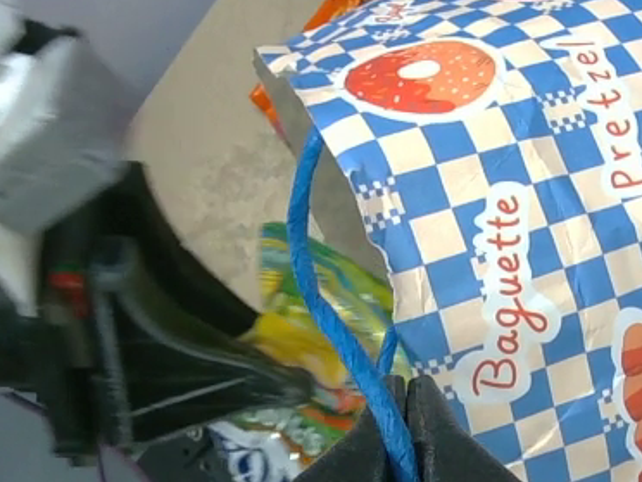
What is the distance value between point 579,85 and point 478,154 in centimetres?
4.0

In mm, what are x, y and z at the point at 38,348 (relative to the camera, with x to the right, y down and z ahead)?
(-92, 36, 232)

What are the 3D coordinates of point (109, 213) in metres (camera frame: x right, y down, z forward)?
(-0.070, -0.009, 0.239)

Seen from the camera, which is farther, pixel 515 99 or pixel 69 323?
pixel 69 323

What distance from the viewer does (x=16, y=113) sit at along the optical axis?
180 millimetres

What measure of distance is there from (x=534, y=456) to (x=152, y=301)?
5.51 inches

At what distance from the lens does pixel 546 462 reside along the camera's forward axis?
0.534ft

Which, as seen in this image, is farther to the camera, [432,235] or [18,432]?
[18,432]

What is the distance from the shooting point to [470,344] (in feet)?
0.529

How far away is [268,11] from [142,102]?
0.655ft

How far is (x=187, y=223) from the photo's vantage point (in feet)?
2.234

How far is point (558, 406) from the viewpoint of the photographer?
16.5 cm

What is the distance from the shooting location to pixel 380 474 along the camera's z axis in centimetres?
8.6

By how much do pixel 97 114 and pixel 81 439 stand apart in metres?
0.133

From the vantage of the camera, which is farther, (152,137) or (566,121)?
(152,137)

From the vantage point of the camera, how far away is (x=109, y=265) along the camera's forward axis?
0.732 ft

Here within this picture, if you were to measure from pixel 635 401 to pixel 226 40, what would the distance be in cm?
61.5

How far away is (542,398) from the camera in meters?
0.164

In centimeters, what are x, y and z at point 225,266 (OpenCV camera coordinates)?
(-8.6, 2.5, 63.7)

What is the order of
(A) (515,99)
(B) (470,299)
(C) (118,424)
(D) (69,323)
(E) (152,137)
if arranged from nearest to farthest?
(B) (470,299) → (A) (515,99) → (D) (69,323) → (C) (118,424) → (E) (152,137)

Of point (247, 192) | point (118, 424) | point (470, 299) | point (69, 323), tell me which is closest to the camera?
point (470, 299)

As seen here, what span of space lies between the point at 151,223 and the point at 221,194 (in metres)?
0.406

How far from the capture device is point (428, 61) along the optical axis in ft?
0.652
